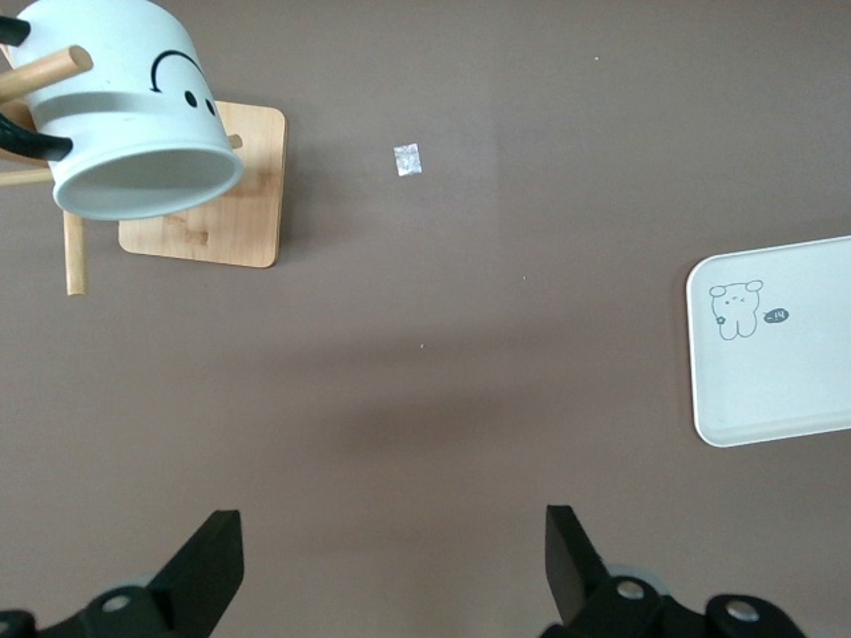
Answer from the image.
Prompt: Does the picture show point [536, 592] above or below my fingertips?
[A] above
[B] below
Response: B

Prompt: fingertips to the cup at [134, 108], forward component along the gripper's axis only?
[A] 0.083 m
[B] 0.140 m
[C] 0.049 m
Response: A

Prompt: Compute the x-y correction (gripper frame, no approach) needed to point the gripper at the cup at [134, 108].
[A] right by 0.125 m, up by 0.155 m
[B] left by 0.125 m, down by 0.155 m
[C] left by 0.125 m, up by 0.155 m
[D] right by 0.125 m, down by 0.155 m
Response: C

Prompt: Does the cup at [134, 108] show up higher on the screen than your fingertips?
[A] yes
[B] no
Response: A

